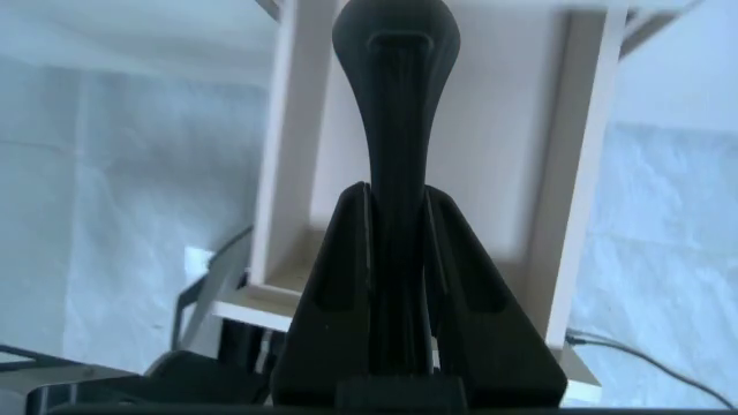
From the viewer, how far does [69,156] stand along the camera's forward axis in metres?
1.09

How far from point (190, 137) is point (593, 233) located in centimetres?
105.8

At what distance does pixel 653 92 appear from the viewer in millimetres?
549

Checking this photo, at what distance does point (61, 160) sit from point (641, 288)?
1533 mm

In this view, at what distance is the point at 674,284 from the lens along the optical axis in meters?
0.81

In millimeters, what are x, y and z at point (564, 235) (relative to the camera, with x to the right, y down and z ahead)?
(210, 31, 399)

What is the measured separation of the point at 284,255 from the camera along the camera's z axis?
496mm

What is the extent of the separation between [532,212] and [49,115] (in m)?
1.22

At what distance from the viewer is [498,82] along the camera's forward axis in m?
0.51

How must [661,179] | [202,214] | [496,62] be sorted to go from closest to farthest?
[496,62] → [661,179] → [202,214]

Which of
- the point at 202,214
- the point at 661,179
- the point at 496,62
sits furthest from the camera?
the point at 202,214

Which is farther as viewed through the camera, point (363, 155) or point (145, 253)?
point (145, 253)

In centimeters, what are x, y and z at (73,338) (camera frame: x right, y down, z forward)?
(-98.6, 44.3, 125.6)

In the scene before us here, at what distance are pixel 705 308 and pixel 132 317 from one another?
1534 millimetres

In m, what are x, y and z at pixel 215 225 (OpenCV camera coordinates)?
(-0.436, 0.054, 1.082)

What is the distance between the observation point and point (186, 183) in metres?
1.08

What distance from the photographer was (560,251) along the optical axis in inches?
15.80

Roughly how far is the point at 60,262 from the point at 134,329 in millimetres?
297

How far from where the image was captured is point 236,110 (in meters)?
1.03

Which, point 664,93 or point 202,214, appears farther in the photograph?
point 202,214

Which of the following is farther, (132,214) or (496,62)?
(132,214)

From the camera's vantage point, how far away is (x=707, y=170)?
776mm

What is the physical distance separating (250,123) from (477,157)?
69.9cm
